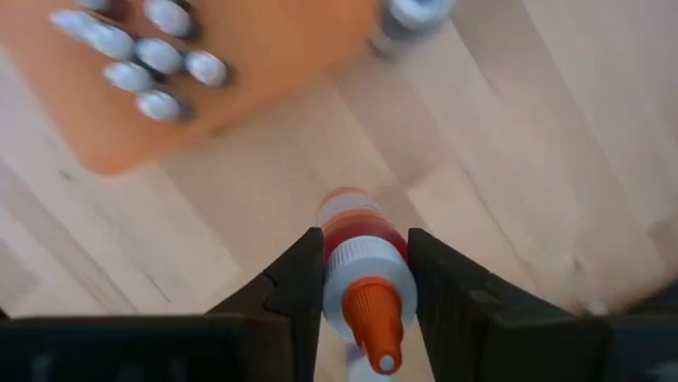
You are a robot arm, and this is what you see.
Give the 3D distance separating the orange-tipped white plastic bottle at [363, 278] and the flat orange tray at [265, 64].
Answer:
20.2cm.
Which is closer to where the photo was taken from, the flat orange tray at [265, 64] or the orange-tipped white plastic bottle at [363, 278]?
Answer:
The orange-tipped white plastic bottle.
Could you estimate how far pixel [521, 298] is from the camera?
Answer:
6.4cm.
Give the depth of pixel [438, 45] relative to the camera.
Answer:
24.3cm.
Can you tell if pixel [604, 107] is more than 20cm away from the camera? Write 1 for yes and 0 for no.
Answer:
1
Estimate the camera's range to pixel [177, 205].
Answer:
26.4cm.
